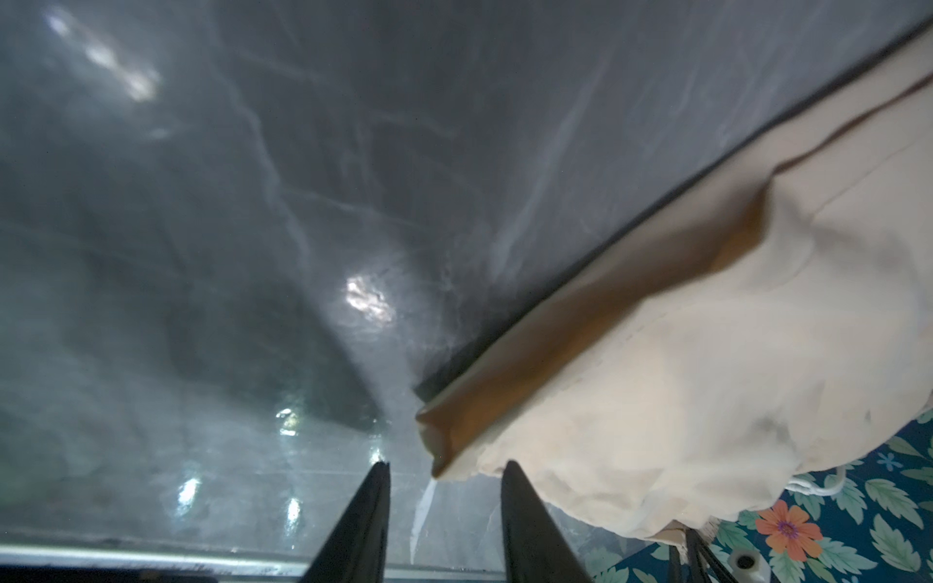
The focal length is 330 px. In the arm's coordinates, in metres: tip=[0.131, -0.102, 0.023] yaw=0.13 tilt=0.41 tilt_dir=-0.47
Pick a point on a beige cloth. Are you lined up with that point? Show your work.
Beige cloth: pixel (724, 363)
Going straight down, the gripper lands at: (445, 483)
Offset right in the picture: about 0.130 m
Offset up in the picture: about -0.010 m (measured in the arm's xy plane; from this camera angle, the point appears above the landing spot)
Picture right, in the arm's axes = (cos(yaw), sin(yaw)) = (cos(0.13), sin(0.13)) = (0.992, 0.130)
Picture up, in the arm's axes = (-sin(yaw), cos(yaw)) = (-0.130, 0.992)
Move = offset right * picture right + offset up * picture up = 0.130 * (0.992, 0.130) + (-0.010) * (-0.130, 0.992) = (0.130, 0.007) m
Target = tip + move = (0.131, -0.102) + (0.130, 0.007) = (0.261, -0.095) m
Distance to move = sqrt(0.130^2 + 0.007^2) = 0.130 m
Lined up (within 0.02 m)? 0.130 >= 0.02, so no
